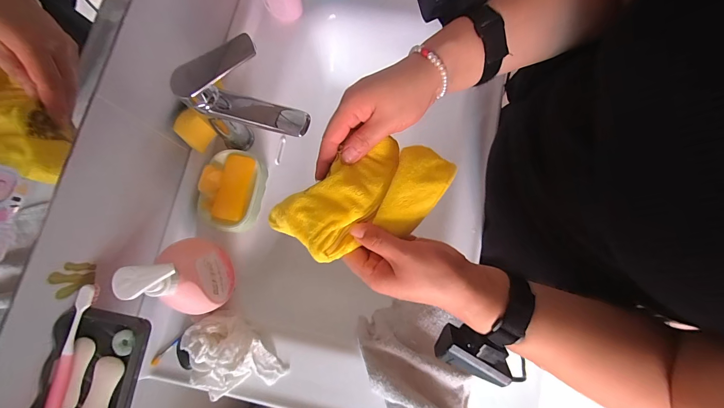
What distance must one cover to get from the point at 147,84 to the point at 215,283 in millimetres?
313

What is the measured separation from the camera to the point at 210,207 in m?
0.534

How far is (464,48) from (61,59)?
16.88 inches

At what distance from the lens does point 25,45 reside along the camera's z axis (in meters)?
0.317

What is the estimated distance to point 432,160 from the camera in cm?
31.5

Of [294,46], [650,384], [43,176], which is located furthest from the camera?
[294,46]

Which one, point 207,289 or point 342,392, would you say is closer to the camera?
point 207,289

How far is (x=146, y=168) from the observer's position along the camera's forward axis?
1.513ft

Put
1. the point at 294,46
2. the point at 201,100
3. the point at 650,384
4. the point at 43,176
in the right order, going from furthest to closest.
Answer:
the point at 294,46 > the point at 201,100 > the point at 43,176 > the point at 650,384

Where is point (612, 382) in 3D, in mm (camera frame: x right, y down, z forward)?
(218, 155, 280)

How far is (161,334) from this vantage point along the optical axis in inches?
19.91

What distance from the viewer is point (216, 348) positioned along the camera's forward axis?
1.474 ft

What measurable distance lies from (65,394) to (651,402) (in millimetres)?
601

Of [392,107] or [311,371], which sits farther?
[311,371]

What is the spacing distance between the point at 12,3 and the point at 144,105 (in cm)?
16.7

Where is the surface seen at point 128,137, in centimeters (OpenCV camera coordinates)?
(-30.3, -8.7, 41.8)

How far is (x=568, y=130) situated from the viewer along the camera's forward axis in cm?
34.0

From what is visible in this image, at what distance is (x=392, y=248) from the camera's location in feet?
0.955

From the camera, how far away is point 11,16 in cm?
32.2

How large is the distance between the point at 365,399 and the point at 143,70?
23.30 inches

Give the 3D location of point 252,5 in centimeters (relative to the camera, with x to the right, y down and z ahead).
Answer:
(-20.5, -37.0, 60.1)

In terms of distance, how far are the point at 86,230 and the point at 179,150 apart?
0.176 metres

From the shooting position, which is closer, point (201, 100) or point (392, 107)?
point (392, 107)
